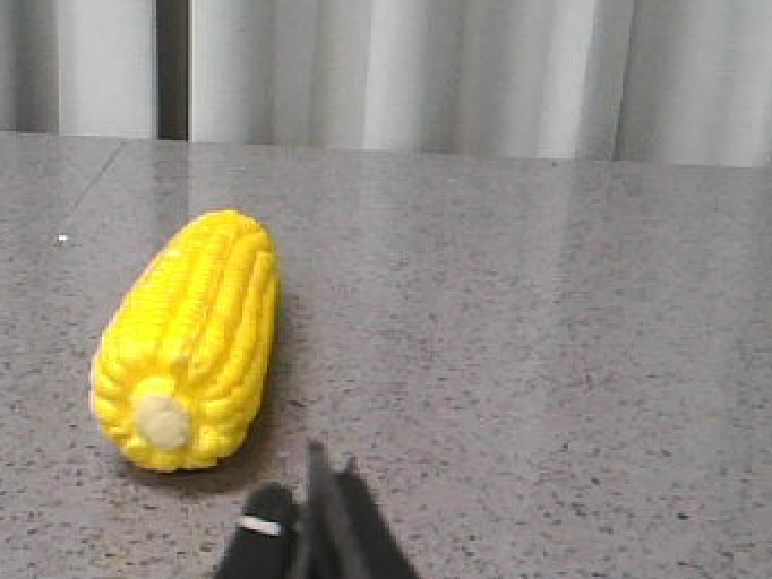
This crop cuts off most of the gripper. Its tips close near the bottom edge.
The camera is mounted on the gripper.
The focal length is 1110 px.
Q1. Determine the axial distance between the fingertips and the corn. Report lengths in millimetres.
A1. 184 mm

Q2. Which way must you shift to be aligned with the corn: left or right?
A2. left

